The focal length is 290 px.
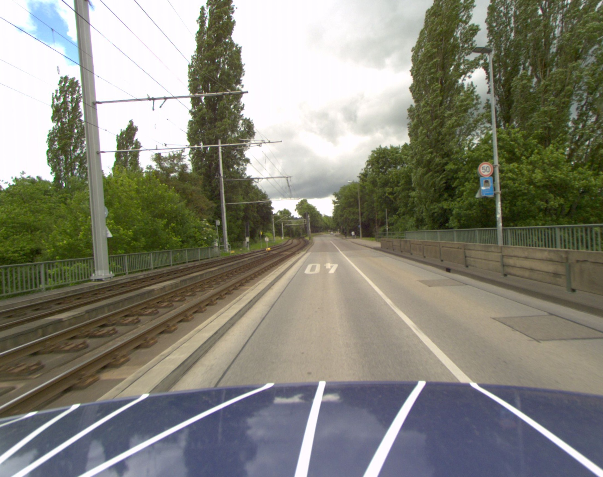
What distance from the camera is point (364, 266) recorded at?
14.4 metres

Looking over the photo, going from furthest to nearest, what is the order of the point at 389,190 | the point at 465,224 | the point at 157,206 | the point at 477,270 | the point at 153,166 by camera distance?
the point at 389,190
the point at 153,166
the point at 465,224
the point at 157,206
the point at 477,270

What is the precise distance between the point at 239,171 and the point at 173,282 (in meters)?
26.4

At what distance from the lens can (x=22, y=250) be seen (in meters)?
21.8

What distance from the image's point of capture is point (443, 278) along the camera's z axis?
987cm

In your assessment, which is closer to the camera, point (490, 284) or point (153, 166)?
point (490, 284)

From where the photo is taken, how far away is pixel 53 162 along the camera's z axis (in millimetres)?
38071

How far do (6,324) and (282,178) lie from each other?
26.8m

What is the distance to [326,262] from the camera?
58.5ft

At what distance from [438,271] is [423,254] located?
293 centimetres

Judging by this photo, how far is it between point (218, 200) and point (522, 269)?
3284cm

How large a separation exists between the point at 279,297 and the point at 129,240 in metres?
12.7

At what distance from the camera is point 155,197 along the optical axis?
66.5 ft

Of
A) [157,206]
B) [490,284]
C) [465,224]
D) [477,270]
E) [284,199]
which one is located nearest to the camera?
[490,284]

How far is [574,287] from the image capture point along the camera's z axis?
5.17 meters

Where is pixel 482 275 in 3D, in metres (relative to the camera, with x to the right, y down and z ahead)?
(5.67, 1.15, 8.79)

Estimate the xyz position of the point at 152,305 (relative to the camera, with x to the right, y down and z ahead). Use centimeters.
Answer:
(-367, 167, 768)

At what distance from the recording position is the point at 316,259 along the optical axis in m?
19.1

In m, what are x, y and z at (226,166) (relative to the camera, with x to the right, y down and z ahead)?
(-8.49, -8.35, 34.97)

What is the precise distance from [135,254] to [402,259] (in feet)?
48.9

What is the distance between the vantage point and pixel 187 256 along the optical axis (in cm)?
2097

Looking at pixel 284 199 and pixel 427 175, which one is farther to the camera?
pixel 284 199
